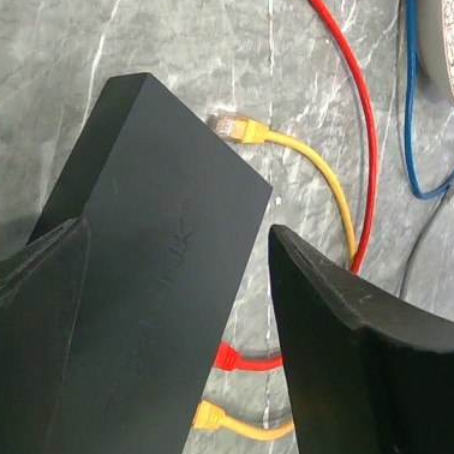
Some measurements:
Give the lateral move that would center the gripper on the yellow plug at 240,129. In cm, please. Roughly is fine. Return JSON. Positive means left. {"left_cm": -3}
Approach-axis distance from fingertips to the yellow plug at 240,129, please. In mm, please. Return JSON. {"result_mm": 94}
